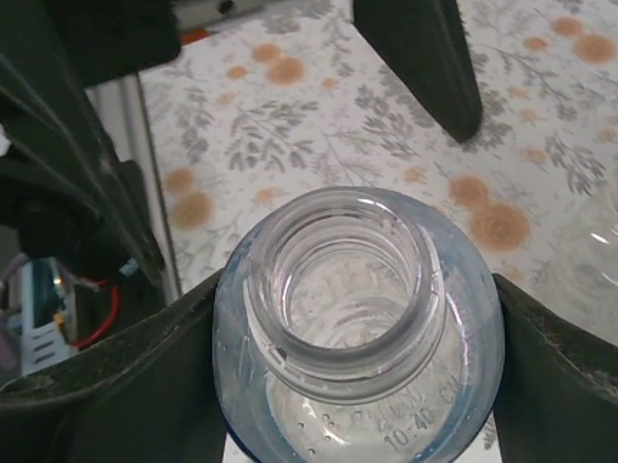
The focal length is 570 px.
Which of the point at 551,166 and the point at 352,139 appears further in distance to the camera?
the point at 352,139

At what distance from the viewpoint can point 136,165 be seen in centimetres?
54.7

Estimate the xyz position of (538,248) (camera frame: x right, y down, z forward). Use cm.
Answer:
(17.5, 1.3, 41.4)

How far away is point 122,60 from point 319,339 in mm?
122

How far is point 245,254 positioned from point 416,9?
97 mm

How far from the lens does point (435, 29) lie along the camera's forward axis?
16.0 centimetres

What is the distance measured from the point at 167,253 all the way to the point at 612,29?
46.7 cm

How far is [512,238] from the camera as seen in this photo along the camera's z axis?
1.390 ft

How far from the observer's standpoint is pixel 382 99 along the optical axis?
53.4 centimetres

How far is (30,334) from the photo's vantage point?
489 mm

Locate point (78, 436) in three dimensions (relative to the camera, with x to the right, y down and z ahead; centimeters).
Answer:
(-2.6, 2.3, 6.7)

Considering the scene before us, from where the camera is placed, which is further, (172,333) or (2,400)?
(172,333)

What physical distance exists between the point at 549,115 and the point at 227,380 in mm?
452

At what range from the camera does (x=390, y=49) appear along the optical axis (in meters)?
0.187

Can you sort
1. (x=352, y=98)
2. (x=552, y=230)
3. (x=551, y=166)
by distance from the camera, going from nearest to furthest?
(x=552, y=230) → (x=551, y=166) → (x=352, y=98)

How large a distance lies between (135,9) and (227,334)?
11.2 centimetres

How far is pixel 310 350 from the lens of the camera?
10.0cm

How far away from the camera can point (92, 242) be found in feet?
1.435

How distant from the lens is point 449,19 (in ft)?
0.517

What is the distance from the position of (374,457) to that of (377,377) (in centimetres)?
1.5

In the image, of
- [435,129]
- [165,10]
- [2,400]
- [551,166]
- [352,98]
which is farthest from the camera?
[352,98]

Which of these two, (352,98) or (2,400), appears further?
(352,98)

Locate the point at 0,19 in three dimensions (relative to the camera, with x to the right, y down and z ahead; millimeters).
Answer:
(-66, -46, 127)
